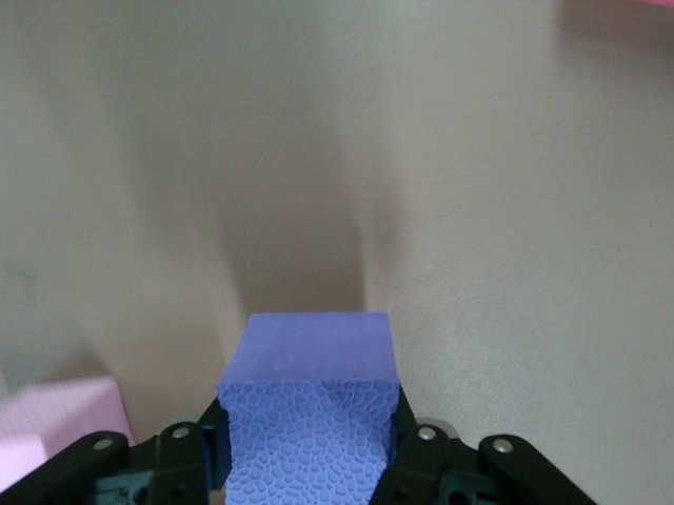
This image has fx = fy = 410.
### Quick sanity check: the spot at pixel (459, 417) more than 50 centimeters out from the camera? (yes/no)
No.

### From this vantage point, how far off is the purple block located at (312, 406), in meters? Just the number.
0.126

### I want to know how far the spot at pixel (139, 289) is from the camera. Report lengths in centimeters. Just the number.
23.6

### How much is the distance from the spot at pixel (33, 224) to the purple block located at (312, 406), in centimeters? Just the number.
21.1

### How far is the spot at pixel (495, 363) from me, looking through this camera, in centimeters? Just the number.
22.7

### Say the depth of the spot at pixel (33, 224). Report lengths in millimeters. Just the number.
234

